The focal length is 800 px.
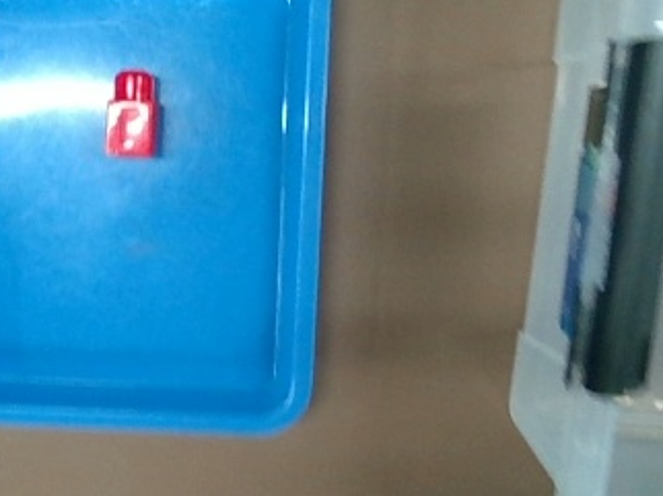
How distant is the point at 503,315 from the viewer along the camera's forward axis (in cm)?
59.9

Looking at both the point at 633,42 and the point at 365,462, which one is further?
the point at 365,462

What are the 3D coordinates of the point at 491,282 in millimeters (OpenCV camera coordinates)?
(112, 25, 594)

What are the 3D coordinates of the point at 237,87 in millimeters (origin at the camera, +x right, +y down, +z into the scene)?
(-66, -111, 553)

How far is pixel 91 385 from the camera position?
56.6 cm

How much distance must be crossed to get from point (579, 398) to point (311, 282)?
19.1 centimetres

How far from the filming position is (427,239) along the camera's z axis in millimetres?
584

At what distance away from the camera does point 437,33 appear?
565 millimetres

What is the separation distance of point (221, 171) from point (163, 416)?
178 mm

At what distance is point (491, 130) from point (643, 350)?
0.665ft

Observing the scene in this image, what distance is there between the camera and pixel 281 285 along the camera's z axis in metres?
0.569

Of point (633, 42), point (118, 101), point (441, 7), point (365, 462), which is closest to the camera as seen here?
point (633, 42)

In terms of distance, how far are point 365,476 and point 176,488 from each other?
0.142m

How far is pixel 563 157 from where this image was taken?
56.5 cm

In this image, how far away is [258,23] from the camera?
54.9 centimetres

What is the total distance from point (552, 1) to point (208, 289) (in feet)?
1.013

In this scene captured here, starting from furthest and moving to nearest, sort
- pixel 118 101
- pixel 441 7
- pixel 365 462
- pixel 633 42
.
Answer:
pixel 365 462
pixel 441 7
pixel 118 101
pixel 633 42

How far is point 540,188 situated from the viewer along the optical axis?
1.932ft

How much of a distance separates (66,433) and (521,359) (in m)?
0.337

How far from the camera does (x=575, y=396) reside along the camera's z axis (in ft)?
1.447

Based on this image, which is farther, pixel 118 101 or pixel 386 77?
pixel 386 77

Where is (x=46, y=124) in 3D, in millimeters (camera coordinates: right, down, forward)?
(-200, -87, 539)

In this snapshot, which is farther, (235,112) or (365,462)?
(365,462)
